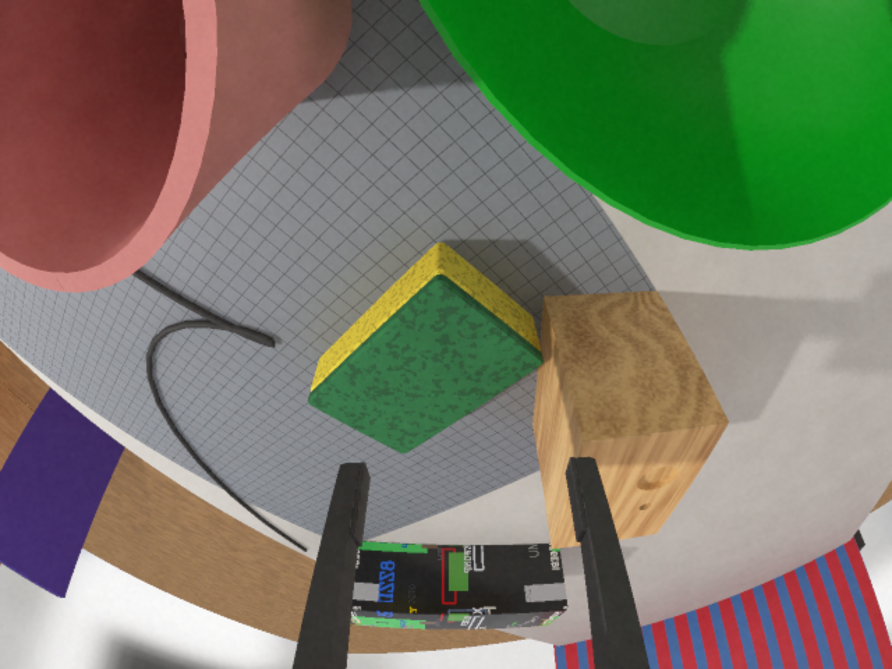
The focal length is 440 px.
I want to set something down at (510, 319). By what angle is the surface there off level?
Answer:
about 89 degrees
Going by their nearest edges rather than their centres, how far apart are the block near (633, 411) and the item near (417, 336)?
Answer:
about 0.4 cm
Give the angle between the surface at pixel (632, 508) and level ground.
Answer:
about 1 degree
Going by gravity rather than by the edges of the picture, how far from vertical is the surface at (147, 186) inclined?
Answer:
about 2 degrees
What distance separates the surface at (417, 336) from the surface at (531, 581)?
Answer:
about 29.1 cm
